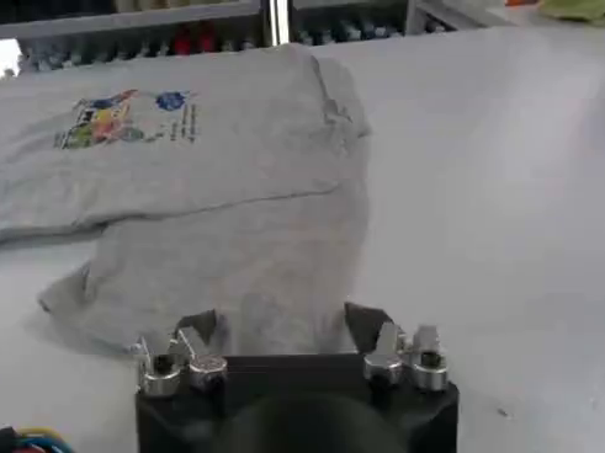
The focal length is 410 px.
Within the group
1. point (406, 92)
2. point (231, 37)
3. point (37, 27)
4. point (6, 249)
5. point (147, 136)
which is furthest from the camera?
point (231, 37)

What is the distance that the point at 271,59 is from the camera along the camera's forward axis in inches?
22.60

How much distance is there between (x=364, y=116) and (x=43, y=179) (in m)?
0.316

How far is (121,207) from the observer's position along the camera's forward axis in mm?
314

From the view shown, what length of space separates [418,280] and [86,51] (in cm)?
154.8

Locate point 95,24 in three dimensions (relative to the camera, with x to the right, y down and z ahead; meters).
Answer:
(-0.621, -0.607, 1.180)

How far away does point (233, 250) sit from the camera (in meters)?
0.276

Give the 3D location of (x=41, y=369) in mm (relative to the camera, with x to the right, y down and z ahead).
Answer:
(-143, 78, 210)

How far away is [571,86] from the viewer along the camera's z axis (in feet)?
1.554

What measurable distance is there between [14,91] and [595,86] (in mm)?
720

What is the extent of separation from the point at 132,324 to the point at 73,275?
6.1cm

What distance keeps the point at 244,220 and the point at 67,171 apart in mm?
193

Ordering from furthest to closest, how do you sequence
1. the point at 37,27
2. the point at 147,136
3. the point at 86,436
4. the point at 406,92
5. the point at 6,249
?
the point at 37,27 → the point at 406,92 → the point at 147,136 → the point at 6,249 → the point at 86,436

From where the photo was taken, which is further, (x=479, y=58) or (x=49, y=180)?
(x=479, y=58)

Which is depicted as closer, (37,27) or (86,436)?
(86,436)

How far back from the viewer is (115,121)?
443mm

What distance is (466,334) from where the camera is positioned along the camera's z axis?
226 mm

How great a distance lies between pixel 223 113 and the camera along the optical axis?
0.446 m

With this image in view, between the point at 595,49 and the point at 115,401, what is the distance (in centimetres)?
68.0

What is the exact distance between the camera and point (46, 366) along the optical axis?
0.696 feet

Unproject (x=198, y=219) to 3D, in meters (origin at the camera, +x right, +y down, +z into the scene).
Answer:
(-0.078, -0.005, 0.301)

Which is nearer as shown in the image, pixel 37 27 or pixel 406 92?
pixel 406 92

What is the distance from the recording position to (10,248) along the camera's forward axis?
0.287 meters
